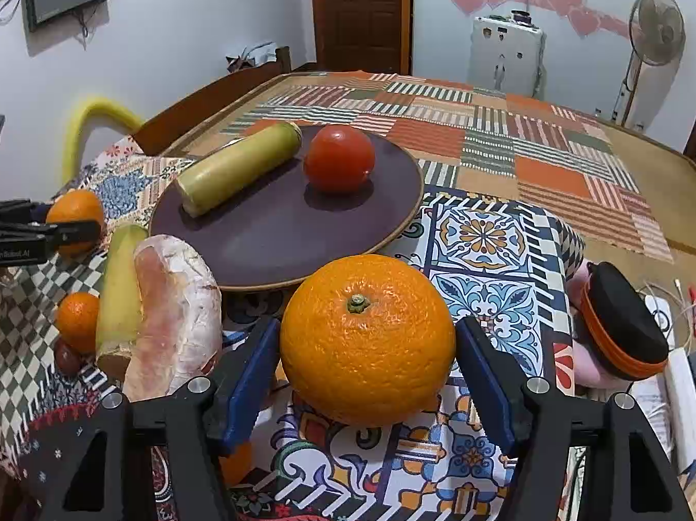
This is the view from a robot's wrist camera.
Checking: how far is the red tomato-like fruit at (339, 162) from my camera right now? Report lengths in millimeters.
Approximately 197 millimetres.
How wide does the hand have to open to take the red tomato-like fruit at (339, 162)? Report lengths in millimeters.
My estimate is 43 millimetres.
How far does the orange at (367, 331) sit from the red tomato-like fruit at (339, 162)? Report lengths in millimeters.
Best guess: 132 millimetres.
how far apart the yellow-green fruit at (118, 317) and the dark purple plate at (270, 236)
Report lengths in millimeters.
About 105 millimetres.
